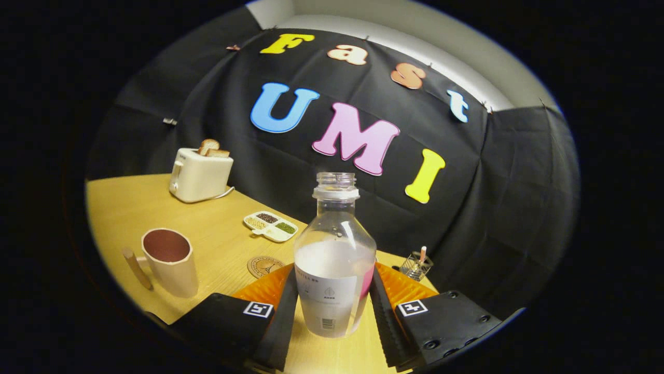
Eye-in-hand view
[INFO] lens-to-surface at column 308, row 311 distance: 4.1 inches
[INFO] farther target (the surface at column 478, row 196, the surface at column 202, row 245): the surface at column 478, row 196
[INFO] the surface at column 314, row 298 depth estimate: 3.8 inches
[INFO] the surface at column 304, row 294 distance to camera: 4.0 inches
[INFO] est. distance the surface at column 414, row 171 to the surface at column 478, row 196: 18.2 inches
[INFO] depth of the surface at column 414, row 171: 30.4 inches
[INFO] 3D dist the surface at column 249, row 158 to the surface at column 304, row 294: 31.8 inches
